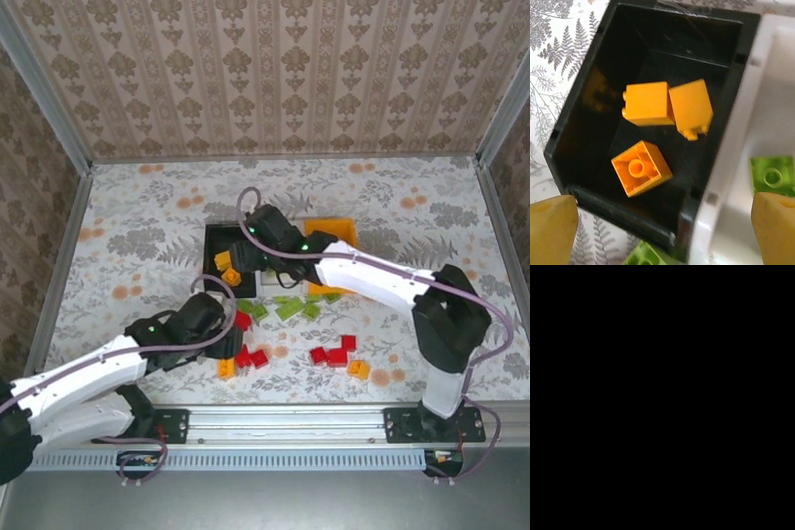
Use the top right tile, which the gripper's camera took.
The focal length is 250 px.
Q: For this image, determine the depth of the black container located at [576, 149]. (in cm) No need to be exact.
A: Close to 21cm.
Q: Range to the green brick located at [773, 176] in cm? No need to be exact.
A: About 19cm from the camera.
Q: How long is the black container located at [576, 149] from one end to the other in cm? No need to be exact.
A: Somewhere around 18cm.
